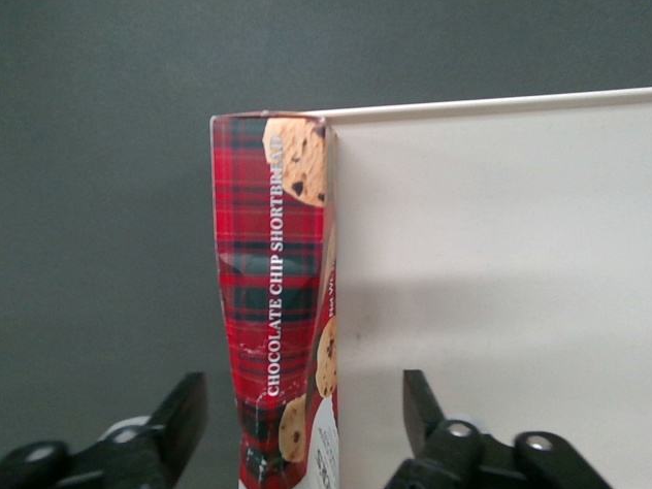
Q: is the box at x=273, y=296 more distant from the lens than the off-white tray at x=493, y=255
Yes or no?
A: no
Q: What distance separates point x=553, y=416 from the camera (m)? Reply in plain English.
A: Approximately 0.235 m.
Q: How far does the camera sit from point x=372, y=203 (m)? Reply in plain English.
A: Looks like 0.219 m.
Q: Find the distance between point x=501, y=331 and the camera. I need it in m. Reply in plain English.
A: I'd estimate 0.228 m.
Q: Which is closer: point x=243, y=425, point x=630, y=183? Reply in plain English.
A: Going with point x=243, y=425.
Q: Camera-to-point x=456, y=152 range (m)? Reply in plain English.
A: I'd say 0.215 m.
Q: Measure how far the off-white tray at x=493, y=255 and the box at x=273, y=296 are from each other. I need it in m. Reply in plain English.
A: Looks like 0.147 m.
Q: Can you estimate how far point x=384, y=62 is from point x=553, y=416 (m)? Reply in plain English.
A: My estimate is 0.227 m.
